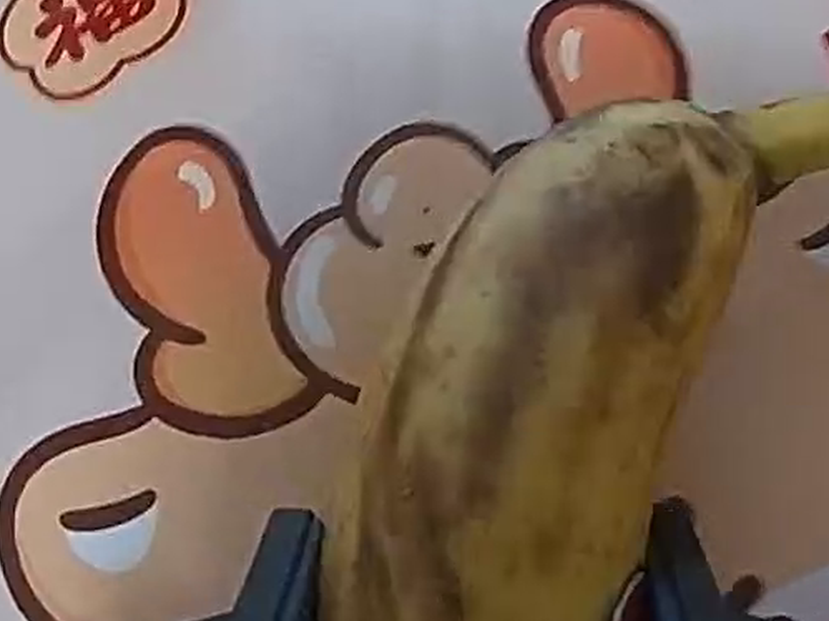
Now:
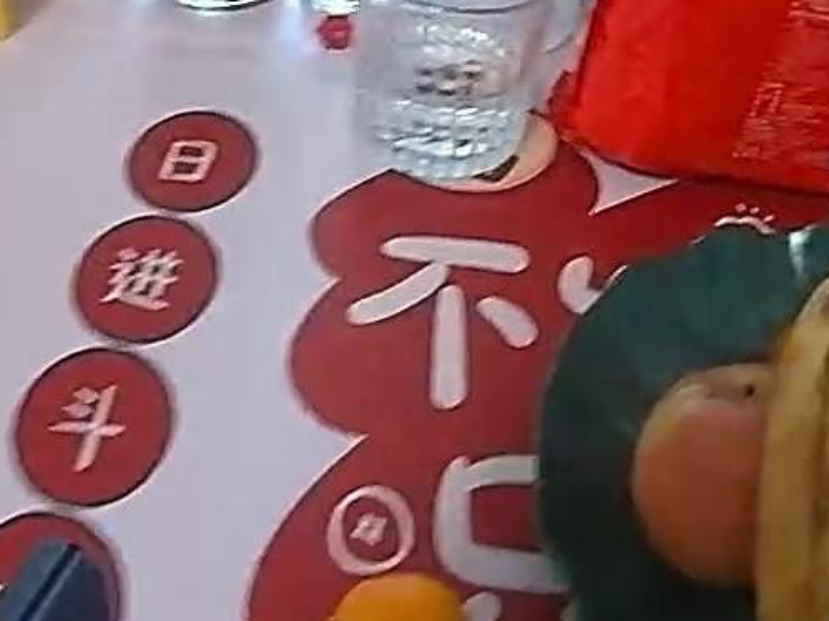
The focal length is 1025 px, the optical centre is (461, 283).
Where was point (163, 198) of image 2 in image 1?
out of view
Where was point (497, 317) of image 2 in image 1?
out of view
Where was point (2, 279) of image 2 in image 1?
out of view
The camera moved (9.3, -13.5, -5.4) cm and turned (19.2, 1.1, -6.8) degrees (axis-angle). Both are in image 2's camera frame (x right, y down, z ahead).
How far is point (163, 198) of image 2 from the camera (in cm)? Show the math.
Same point in image 1: out of view, so can't triangulate
Depth by eye ≈ 39.6 cm
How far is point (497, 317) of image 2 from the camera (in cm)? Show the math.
Same point in image 1: out of view, so can't triangulate
Depth by eye ≈ 37.4 cm
